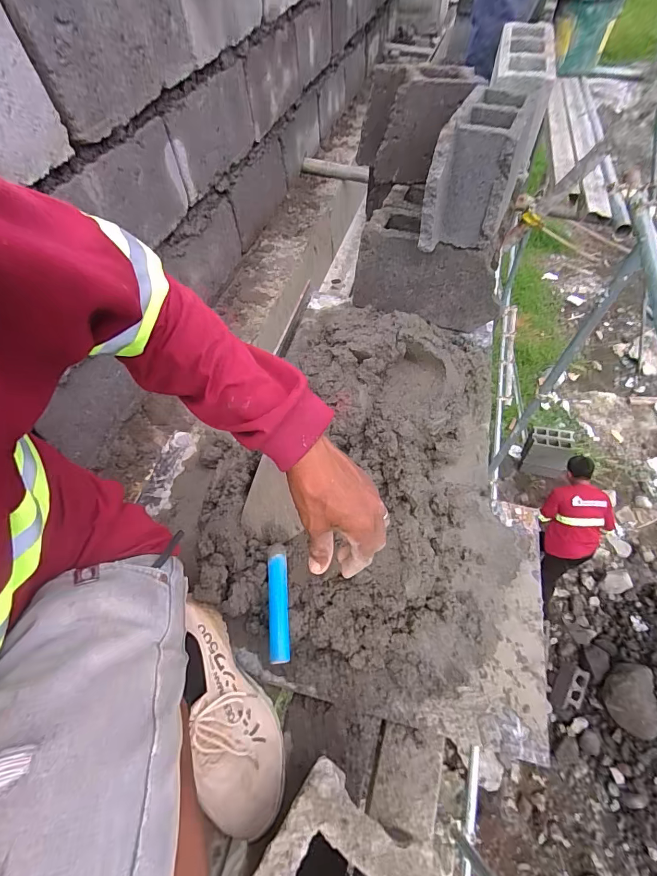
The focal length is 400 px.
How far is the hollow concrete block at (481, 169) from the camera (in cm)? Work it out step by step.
Edges: (499, 88), (454, 247)
Real size ≈ 31.5 cm
Apparent size = √((499 - 454)² + (247 - 88)²) = 165 px
Distance = focal length · real size / apparent size = 400 · 31.5 / 165 = 76.4 cm
